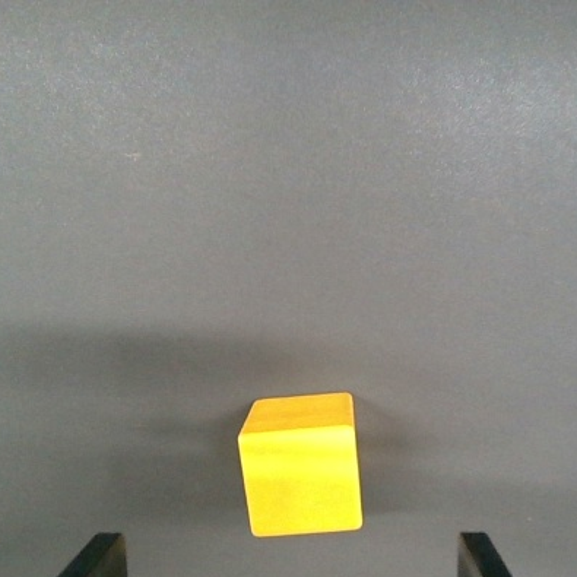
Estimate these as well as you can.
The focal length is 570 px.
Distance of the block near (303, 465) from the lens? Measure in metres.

0.241 m

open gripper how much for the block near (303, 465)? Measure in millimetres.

50 mm

